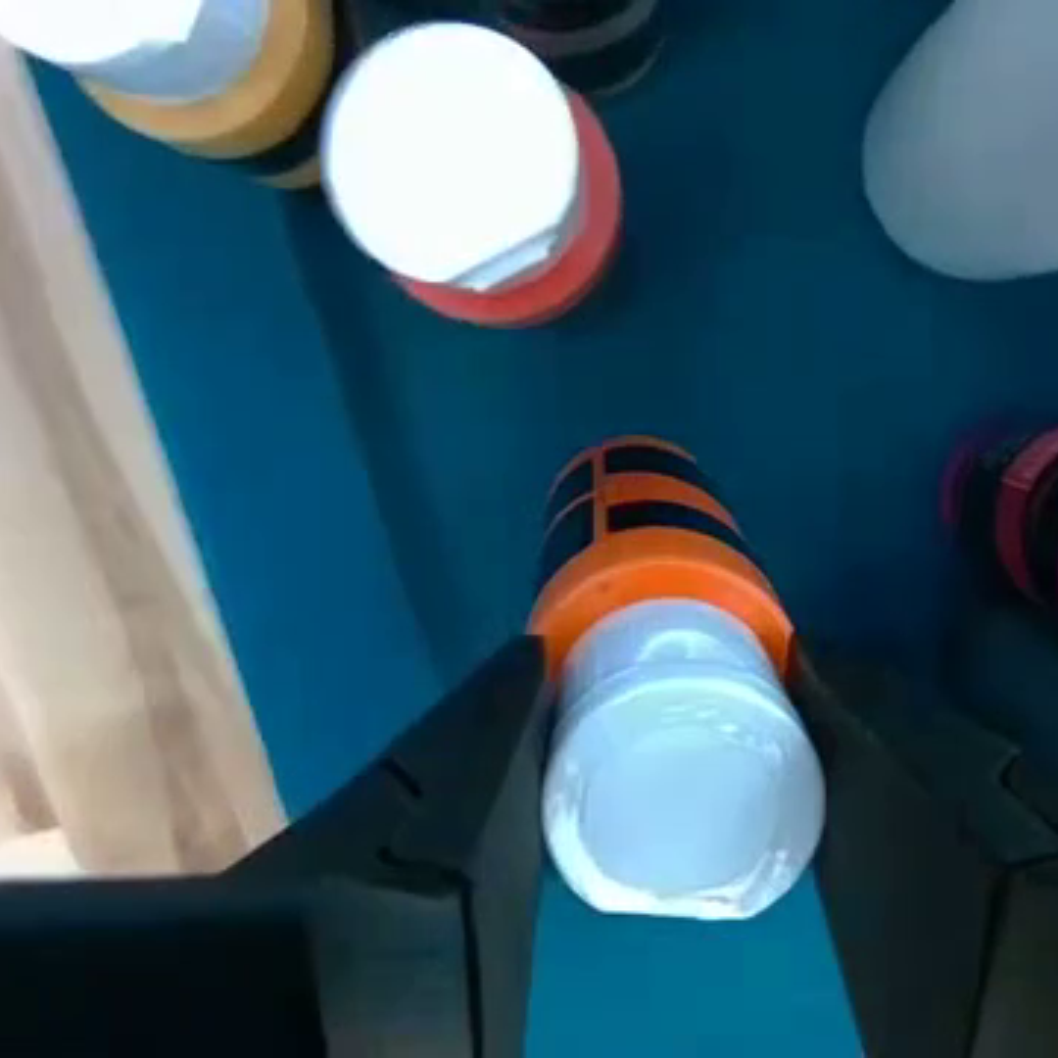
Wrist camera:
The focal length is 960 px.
### Suppose something hits the red-orange bottle at x=462, y=171 on the side next to the orange bottle at x=656, y=683. Does the red-orange bottle at x=462, y=171 move right or left in the image?
left

### Claim one: the red-orange bottle at x=462, y=171 sits left of the orange bottle at x=656, y=683. Claim two: the red-orange bottle at x=462, y=171 sits right of the orange bottle at x=656, y=683. Which claim is true, the first claim or the second claim?
the first claim

### To crop the red-orange bottle at x=462, y=171 out of the photo while keeping the orange bottle at x=656, y=683, which edge should you trim from: bottom or top?
top

